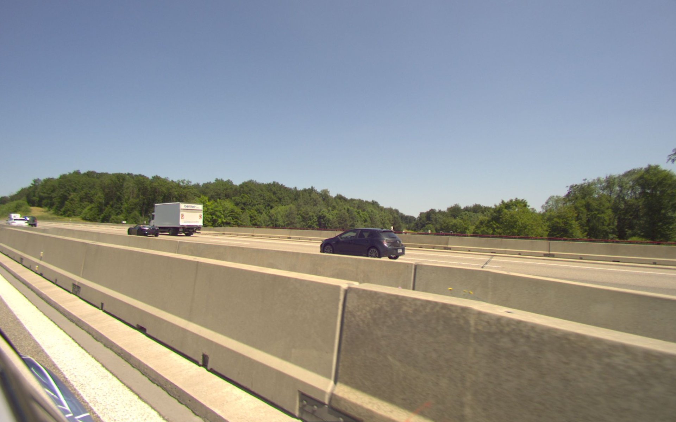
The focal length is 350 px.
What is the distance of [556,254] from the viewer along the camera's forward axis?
19.8 metres

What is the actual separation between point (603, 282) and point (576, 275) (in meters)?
1.82

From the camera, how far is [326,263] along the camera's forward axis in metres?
14.2

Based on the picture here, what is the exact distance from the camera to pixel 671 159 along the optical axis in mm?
69401

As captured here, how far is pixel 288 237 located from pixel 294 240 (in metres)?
1.01

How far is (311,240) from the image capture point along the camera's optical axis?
3259cm

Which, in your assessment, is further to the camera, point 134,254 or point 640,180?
point 640,180

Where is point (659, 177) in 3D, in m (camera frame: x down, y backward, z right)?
(-6.39, -70.51, 65.52)

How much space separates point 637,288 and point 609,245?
963 centimetres

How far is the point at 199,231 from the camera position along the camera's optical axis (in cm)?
3723

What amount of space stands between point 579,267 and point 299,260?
1289 cm

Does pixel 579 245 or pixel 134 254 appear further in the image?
pixel 579 245

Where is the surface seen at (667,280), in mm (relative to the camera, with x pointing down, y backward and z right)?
(2466, -12680, 12096)

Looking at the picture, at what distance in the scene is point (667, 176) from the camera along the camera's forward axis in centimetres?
7020

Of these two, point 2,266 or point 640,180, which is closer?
point 2,266

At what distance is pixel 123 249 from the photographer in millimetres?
10125

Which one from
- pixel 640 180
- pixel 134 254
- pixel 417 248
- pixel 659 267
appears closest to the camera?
pixel 134 254

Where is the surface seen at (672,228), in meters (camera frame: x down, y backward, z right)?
(3.76, -71.13, 68.79)

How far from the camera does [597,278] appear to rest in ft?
40.1

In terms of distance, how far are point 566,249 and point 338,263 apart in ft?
45.0

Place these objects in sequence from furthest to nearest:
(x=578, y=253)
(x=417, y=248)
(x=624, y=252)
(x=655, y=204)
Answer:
(x=655, y=204) > (x=578, y=253) > (x=624, y=252) > (x=417, y=248)

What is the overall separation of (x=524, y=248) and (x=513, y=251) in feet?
1.97

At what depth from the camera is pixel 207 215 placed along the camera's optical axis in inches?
1427
